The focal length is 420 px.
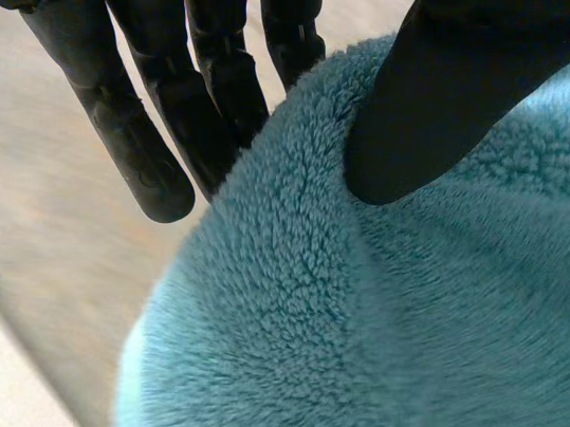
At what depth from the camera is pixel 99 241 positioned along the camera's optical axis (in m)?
0.58

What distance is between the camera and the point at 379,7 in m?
0.62

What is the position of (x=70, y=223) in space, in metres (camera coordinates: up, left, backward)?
(-0.014, 0.308, -0.587)

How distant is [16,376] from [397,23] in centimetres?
73.7

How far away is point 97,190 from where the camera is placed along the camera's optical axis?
23.31 inches

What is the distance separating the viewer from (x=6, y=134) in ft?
2.00

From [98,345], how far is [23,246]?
18.1cm

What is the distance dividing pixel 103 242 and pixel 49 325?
0.14 metres

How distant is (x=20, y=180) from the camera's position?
1.969 ft

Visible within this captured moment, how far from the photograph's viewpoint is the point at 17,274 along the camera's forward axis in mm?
579

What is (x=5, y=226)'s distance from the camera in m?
0.59

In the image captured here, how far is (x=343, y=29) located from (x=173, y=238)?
1.305 ft

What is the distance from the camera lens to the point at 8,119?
2.019 feet

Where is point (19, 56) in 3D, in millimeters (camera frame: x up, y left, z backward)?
(243, 410, -628)

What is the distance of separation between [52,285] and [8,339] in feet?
0.30

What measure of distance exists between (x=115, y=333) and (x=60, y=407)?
4.63 inches

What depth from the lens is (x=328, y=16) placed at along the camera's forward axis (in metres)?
0.63

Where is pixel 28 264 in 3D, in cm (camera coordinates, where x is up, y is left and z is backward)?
(-7.3, 36.7, -58.1)
